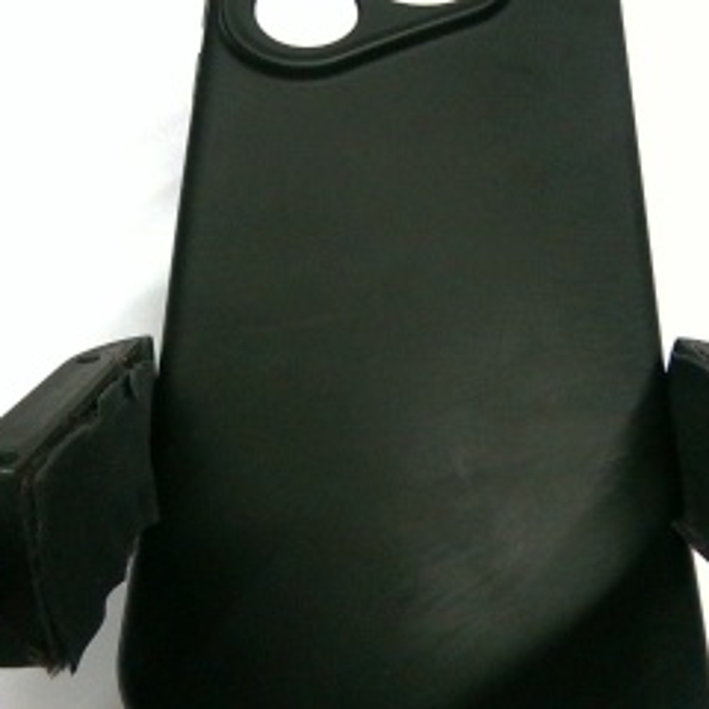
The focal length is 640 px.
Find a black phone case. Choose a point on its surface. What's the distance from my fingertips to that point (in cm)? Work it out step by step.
Where the fingertips would meet: at (407, 392), depth ~ 11.2 cm
Black phone case: at (412, 553), depth ~ 7.8 cm
Ahead = object depth - fingertip depth = 7.8 - 11.2 = -3.4 cm
Right of the fingertips ~ -0.3 cm
Down from the fingertips ~ 1.8 cm
Distance = sqrt(ahead**2 + right**2 + down**2) = sqrt((-3.4)**2 + (-0.3)**2 + 1.8**2) = 3.9 cm
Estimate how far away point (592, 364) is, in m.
0.086
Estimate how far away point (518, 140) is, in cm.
9.5
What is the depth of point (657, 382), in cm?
8.5
